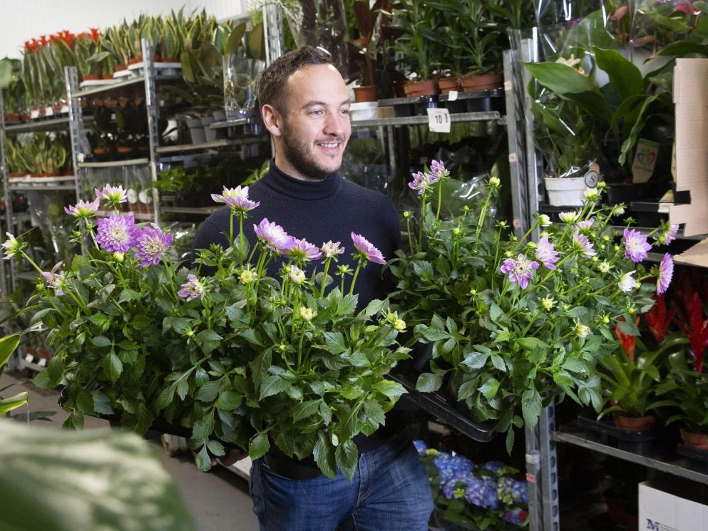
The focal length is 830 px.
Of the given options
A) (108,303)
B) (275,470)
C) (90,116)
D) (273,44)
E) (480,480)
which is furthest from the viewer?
(90,116)

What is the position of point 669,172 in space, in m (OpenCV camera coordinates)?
(0.85, -0.25, 2.27)

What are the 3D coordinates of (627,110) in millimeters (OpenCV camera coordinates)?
(714, -404, 2185)

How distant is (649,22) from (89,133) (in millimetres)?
4189

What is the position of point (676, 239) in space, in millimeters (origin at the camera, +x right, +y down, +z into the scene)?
(880, -70, 2285)

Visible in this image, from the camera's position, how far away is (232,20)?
482cm

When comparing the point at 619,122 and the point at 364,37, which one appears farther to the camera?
the point at 364,37

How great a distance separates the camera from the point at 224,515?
375cm

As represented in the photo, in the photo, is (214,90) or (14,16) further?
(14,16)

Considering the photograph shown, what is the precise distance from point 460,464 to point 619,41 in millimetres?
1508

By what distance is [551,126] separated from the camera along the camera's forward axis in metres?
2.38

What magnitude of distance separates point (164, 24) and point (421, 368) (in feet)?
12.3

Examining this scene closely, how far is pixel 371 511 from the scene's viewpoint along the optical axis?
6.17 feet

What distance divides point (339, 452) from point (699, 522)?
4.22 ft

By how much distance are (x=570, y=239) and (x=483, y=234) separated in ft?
0.57

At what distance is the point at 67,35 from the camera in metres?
5.94

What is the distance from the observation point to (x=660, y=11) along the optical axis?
2.20 metres

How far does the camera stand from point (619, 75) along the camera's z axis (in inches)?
86.2

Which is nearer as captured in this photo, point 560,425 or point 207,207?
point 560,425

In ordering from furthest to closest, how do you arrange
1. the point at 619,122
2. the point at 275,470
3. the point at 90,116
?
the point at 90,116 → the point at 619,122 → the point at 275,470

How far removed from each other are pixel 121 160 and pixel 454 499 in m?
3.16

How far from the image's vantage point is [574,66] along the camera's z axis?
7.74ft

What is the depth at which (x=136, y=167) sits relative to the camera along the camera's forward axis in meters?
4.94
